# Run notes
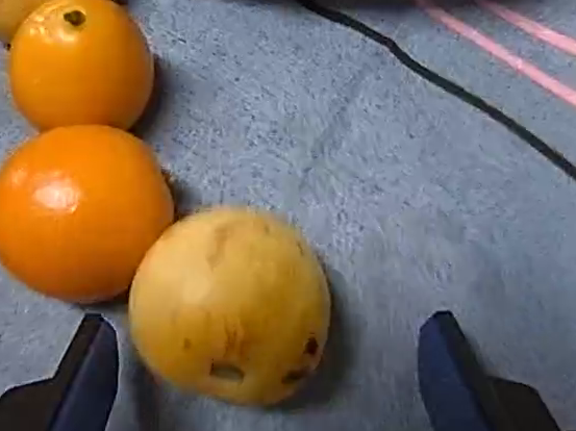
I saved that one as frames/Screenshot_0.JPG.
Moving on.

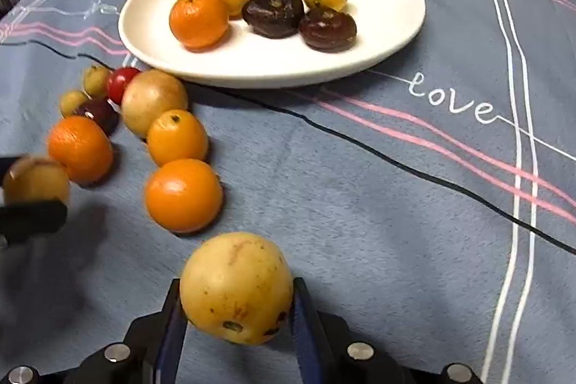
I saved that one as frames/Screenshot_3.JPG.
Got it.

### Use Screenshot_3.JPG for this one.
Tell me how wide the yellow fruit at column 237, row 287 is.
1.4 in.

